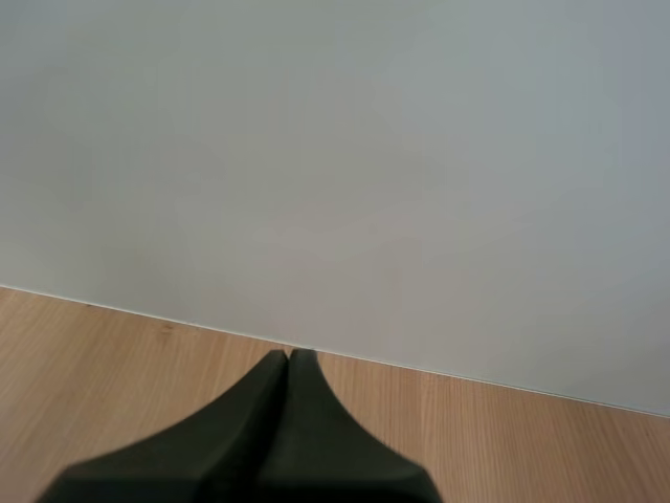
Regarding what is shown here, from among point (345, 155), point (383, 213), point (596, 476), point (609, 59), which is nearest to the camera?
point (609, 59)

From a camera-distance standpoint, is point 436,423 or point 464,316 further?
point 436,423

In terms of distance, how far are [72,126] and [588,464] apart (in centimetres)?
42.2

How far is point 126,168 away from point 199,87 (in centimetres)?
7.5

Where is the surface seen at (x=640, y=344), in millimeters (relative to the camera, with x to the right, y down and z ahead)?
(216, 63, 287)

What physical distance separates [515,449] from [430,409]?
7.0 cm

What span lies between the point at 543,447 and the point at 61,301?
0.411 m

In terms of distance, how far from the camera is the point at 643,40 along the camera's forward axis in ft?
0.500

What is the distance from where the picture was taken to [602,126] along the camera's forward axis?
17.8 centimetres

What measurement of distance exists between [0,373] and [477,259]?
13.41 inches

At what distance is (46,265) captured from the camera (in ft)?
1.012

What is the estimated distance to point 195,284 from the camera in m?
0.301

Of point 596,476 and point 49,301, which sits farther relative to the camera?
point 49,301

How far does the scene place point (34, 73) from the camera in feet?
0.635

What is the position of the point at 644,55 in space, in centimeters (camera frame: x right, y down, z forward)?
(11.9, -7.8, 15.6)

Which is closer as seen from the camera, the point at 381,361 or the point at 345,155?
the point at 345,155

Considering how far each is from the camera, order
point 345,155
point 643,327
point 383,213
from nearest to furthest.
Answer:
point 345,155 → point 383,213 → point 643,327

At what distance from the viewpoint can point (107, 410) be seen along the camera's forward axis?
0.932 ft

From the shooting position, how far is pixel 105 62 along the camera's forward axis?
185mm

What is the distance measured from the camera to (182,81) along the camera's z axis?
18.7 centimetres

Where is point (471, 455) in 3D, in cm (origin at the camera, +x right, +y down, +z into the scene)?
(10.2, 15.1, 30.5)

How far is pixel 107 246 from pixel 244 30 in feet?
0.621

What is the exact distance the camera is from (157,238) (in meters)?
0.269
